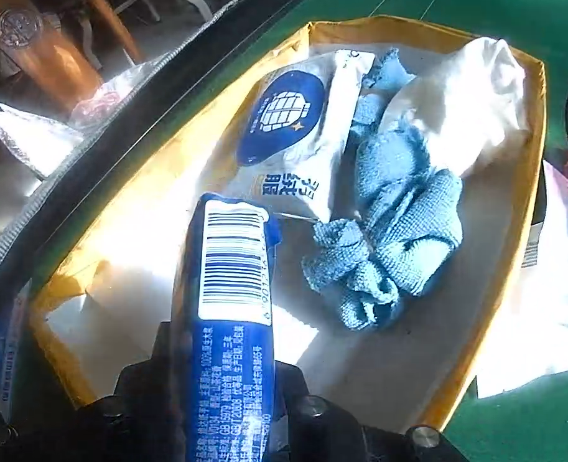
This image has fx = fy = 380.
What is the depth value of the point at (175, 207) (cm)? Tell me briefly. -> The distance from the camera to the point at (175, 207) is 22.1 cm.
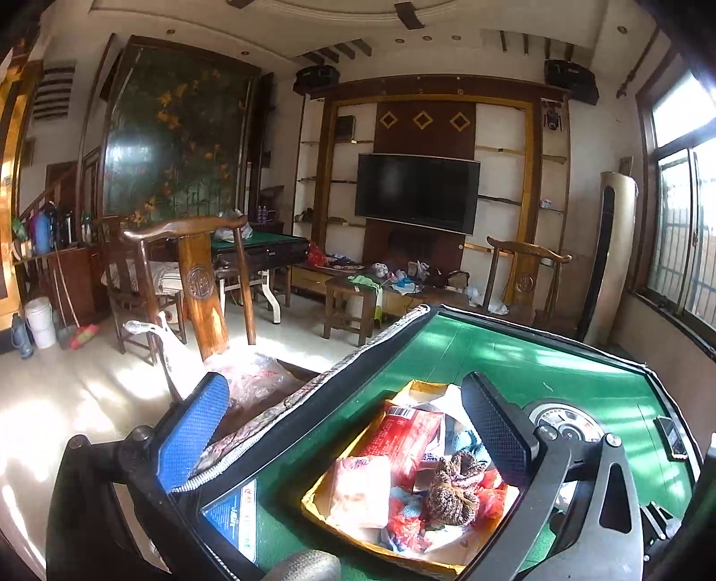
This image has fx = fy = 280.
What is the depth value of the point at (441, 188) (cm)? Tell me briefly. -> The distance from the camera to the point at (441, 188) is 221.2 cm.
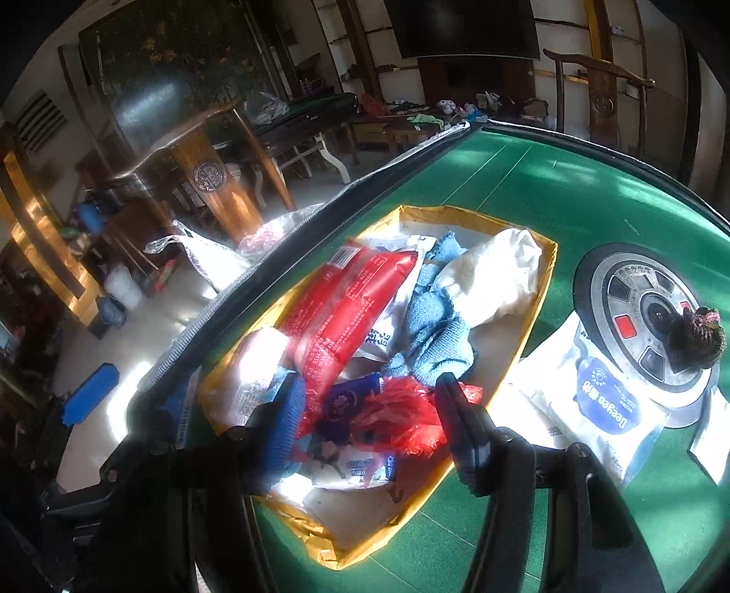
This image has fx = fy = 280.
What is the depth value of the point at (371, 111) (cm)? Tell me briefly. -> The distance from the camera to the point at (371, 111) is 219.1 cm.
